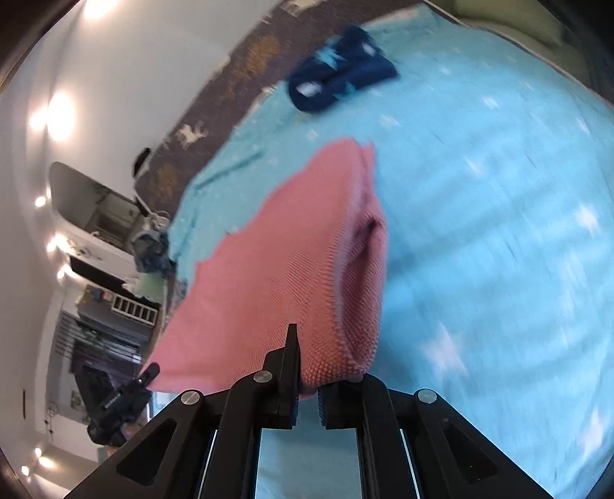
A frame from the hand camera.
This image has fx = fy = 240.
<question>Is the separation between pixel (x=250, y=131) and the camera under 180 cm? Write 1 for yes and 0 for no.</question>
<answer>1</answer>
<question>Between pixel (x=161, y=224) and pixel (x=106, y=314), which is at greater depth?</question>
<answer>Looks like pixel (x=106, y=314).</answer>
<question>What's the camera depth reading for pixel (x=162, y=154)?</question>
<answer>The depth is 119 cm.</answer>
<question>How far away does pixel (x=114, y=228) sit from the point where this was shot?</question>
<answer>About 291 cm.</answer>
<question>Depth reading at pixel (x=334, y=437)?</question>
<answer>14 cm.</answer>
<question>Could you tell me how far apart pixel (x=114, y=228) and pixel (x=106, y=314) really are?</question>
<answer>They're about 142 cm apart.</answer>
